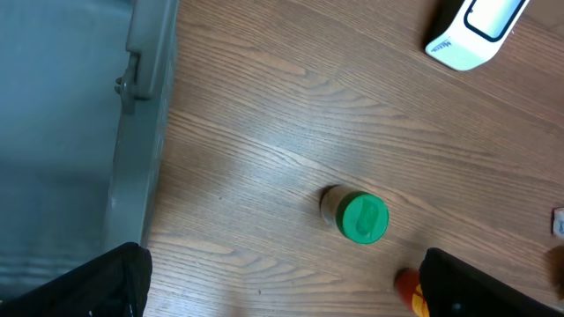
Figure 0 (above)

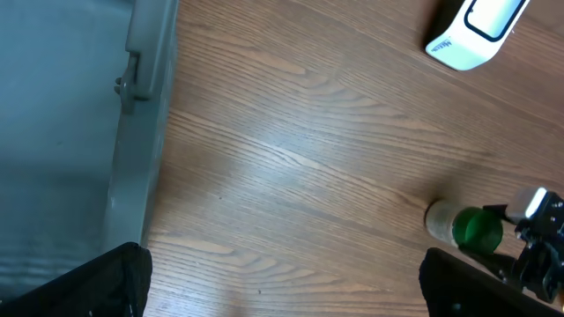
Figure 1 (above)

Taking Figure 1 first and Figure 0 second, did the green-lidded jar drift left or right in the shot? left
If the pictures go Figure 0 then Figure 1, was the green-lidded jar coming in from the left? yes
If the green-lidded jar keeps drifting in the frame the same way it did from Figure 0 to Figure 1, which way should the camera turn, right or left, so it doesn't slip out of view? right
